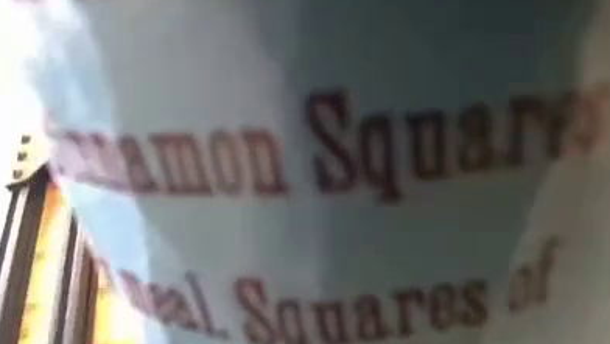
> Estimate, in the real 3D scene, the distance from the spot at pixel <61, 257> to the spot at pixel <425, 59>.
37.1 cm
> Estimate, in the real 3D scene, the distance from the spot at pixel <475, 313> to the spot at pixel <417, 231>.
1.1 cm
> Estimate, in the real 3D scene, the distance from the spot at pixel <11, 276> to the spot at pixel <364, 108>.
38.1 cm
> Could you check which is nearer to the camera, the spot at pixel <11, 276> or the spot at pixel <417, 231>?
the spot at pixel <417, 231>
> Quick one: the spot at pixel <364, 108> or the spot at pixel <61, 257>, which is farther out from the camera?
the spot at pixel <61, 257>
